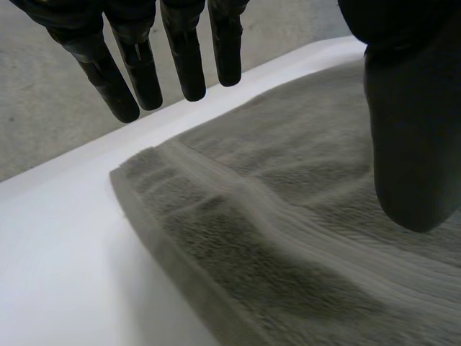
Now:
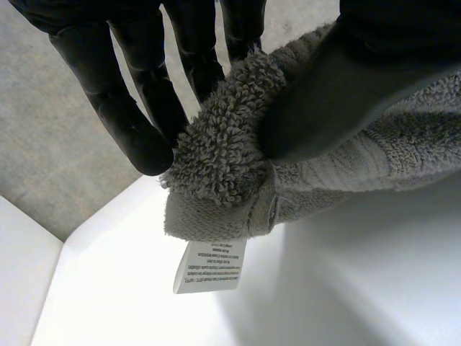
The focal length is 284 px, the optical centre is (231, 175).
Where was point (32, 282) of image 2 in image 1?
out of view
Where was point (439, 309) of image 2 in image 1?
out of view
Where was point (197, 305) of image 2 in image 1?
out of view
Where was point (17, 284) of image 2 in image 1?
out of view
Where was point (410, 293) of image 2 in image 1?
out of view
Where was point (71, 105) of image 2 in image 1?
out of view
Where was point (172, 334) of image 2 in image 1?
out of view
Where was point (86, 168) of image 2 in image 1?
out of view
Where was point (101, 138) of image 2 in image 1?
out of view
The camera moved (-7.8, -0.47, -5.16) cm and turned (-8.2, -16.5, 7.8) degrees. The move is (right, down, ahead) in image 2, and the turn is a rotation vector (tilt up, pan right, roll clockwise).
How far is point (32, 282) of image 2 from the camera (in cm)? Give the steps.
Match in image 1: out of view, so can't triangulate
Depth ≈ 51.0 cm
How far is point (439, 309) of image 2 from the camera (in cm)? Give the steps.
Match in image 1: out of view, so can't triangulate
Depth ≈ 18.0 cm
